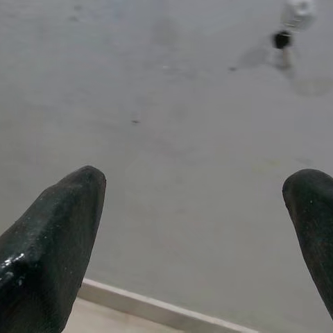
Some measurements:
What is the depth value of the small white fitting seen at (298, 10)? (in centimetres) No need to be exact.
54 centimetres

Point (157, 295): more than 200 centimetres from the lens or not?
nope

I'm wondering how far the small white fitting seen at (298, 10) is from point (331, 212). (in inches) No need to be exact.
24 inches

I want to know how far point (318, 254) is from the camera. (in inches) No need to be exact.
3 inches

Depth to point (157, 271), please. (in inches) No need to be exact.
34 inches

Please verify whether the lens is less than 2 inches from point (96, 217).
nope

